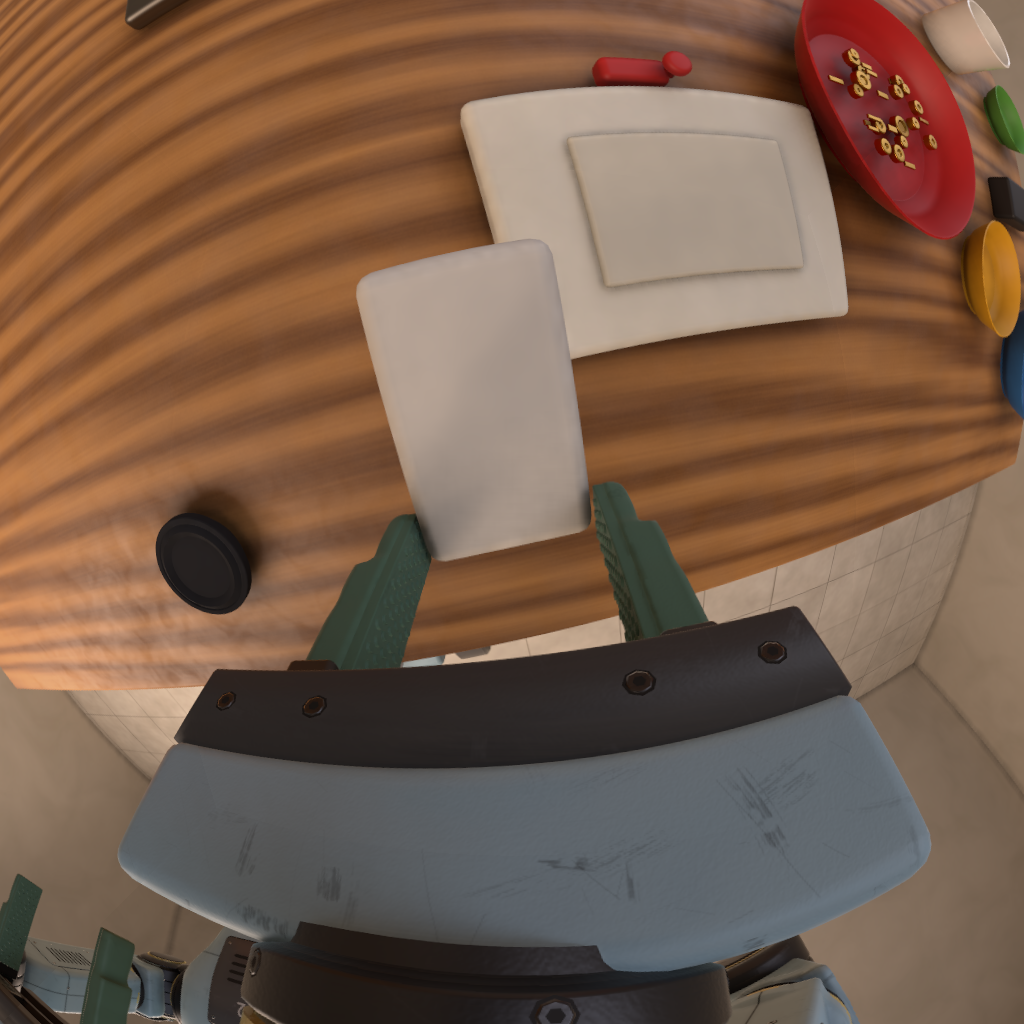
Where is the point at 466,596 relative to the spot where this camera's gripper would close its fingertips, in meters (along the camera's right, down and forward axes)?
(-0.036, 0.066, 0.202)

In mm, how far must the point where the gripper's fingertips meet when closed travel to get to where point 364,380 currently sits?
179

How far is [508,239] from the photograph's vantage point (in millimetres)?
217

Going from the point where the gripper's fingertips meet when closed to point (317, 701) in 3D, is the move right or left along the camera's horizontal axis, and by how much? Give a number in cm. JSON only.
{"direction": "left", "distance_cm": 3.0}

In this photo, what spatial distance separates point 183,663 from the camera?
362 millimetres

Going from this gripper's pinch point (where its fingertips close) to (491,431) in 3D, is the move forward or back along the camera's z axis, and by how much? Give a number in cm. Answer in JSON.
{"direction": "back", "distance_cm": 2.1}

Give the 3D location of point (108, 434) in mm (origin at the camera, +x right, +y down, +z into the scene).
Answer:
(-341, -65, 254)

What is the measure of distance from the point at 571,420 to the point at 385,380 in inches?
2.28

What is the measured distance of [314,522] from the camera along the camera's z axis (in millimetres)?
311

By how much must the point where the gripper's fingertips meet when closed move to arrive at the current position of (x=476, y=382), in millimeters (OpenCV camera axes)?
(-9, -42, -28)

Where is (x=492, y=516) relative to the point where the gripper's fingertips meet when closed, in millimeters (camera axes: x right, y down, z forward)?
(-5, -3, -9)

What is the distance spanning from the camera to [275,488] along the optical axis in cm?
29.6

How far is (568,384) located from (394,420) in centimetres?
5.4

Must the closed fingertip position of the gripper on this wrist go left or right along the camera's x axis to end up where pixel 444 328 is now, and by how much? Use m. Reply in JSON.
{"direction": "left", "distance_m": 0.018}

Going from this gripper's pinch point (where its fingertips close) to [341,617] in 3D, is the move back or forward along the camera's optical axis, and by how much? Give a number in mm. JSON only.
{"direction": "back", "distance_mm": 51}

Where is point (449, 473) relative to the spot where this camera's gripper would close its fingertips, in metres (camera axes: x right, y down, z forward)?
(-0.018, -0.016, -0.017)

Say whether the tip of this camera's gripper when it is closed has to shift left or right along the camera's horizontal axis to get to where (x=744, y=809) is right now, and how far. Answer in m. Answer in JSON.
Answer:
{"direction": "right", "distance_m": 0.026}

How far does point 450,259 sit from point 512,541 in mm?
93

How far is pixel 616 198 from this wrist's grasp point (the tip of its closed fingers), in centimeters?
20.5

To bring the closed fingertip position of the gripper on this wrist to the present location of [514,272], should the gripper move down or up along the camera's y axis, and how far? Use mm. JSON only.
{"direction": "up", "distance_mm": 72}
